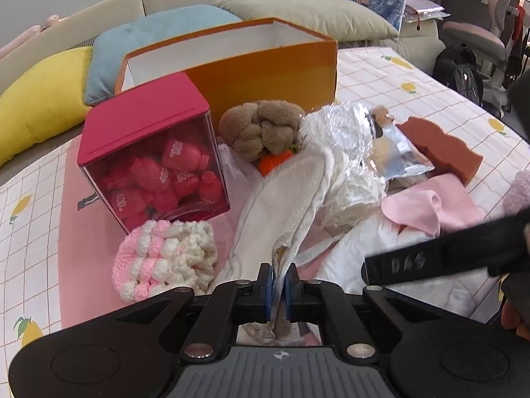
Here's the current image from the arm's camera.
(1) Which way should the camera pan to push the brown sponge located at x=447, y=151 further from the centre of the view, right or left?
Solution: left
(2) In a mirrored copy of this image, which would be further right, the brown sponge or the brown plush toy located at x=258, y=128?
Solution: the brown plush toy
